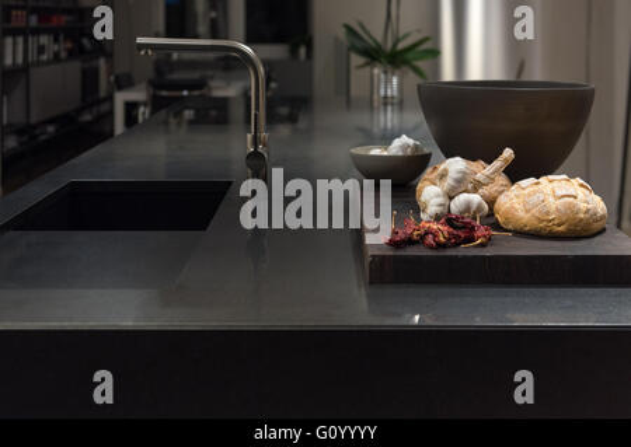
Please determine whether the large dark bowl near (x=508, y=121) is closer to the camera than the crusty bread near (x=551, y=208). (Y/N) N
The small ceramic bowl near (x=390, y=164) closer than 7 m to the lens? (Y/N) Y
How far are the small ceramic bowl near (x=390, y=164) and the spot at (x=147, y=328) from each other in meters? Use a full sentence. Measured in 3D, the distance from the small ceramic bowl near (x=390, y=164) to the spot at (x=147, y=328) is 0.92 m.
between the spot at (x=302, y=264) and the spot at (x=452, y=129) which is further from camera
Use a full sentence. Between the spot at (x=302, y=264) and the spot at (x=452, y=129), the greater distance from the camera belongs to the spot at (x=452, y=129).
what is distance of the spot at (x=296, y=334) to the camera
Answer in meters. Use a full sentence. Relative to the camera, the spot at (x=296, y=334) sits at a depth of 2.11 m.
